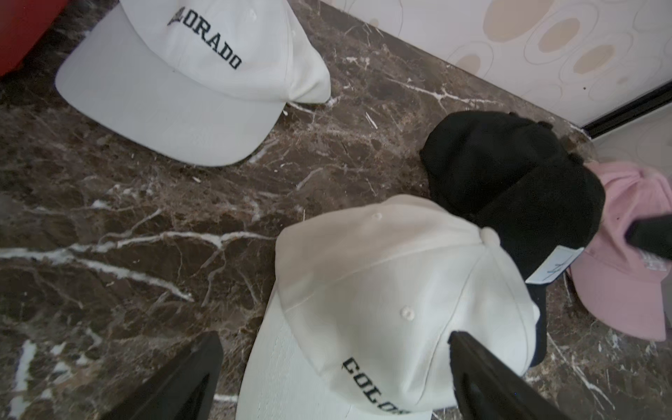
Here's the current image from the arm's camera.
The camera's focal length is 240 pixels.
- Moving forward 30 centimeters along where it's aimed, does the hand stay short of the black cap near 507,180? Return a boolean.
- False
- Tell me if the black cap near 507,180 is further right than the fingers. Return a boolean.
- True
